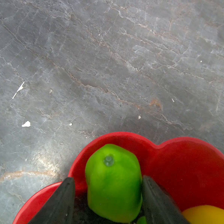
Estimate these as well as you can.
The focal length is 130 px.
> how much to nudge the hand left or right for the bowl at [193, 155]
right: 8.8 cm
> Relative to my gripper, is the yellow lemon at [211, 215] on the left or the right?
right
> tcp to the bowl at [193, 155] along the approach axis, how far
approximately 3.1 cm
